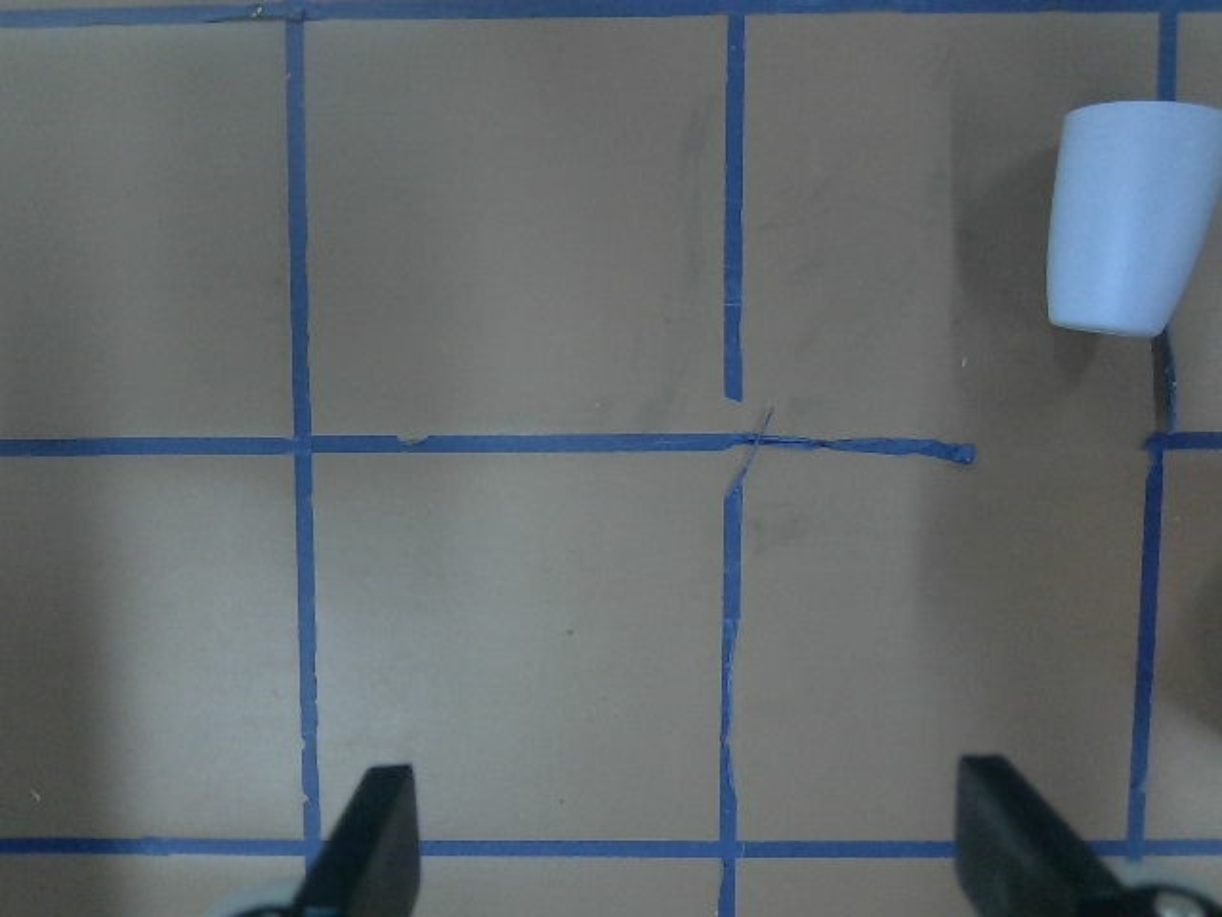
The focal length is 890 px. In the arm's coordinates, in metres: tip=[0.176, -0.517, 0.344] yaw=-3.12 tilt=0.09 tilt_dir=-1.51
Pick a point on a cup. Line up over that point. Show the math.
Cup: pixel (1138, 167)
Spot straight below the gripper: (645, 557)
Offset right in the picture ≈ 0.238 m
Offset up in the picture ≈ 0.190 m
Picture right, in the arm's axes = (cos(yaw), sin(yaw)) = (cos(-3.12), sin(-3.12)) = (-1.000, -0.022)
Picture up, in the arm's axes = (-sin(yaw), cos(yaw)) = (0.022, -1.000)
Move = offset right × picture right + offset up × picture up = 0.238 × (-1.000, -0.022) + 0.190 × (0.022, -1.000) = (-0.234, -0.195) m
Target = tip + move = (0.176, -0.517) + (-0.234, -0.195) = (-0.058, -0.712) m
Length of the move = √((-0.234)² + (-0.195)²) = 0.305 m
Lined up already (within 0.02 m)? 0.305 ≥ 0.02, so no
